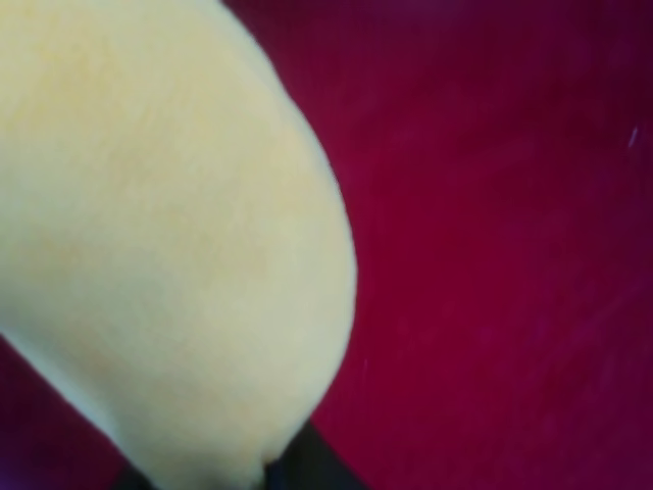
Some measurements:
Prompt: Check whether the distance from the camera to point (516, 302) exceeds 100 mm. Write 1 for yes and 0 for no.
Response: 1

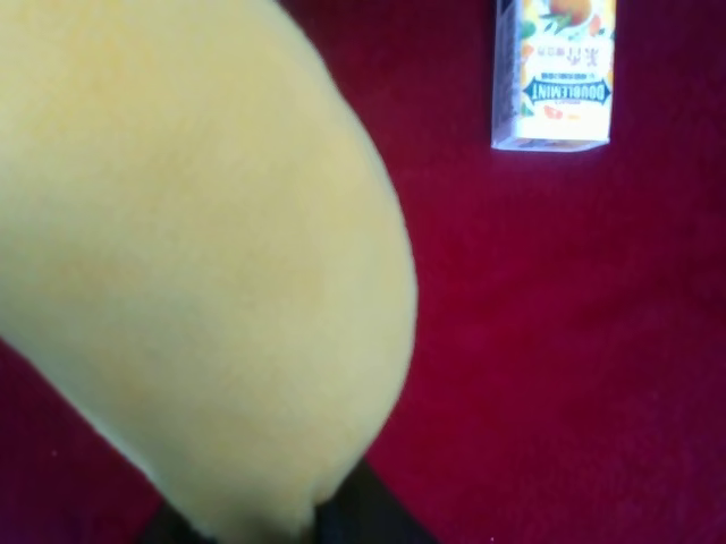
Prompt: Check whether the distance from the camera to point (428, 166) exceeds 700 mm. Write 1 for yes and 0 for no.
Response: 0

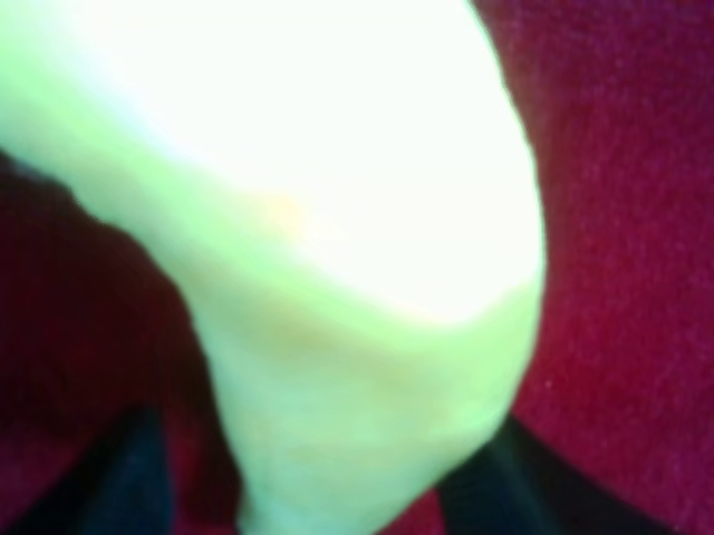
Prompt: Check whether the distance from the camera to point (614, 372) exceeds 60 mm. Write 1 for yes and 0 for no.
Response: 1

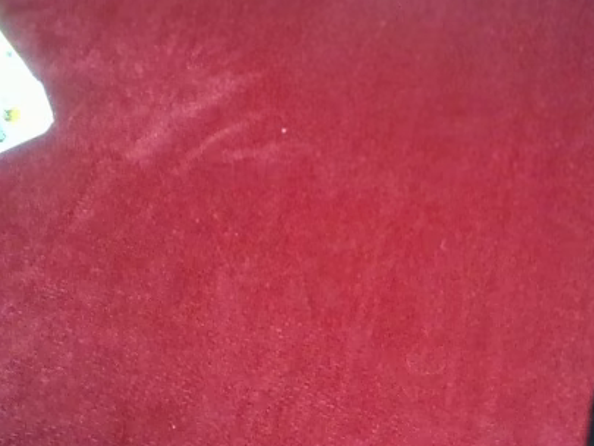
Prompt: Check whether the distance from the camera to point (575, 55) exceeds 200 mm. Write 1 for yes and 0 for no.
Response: 1

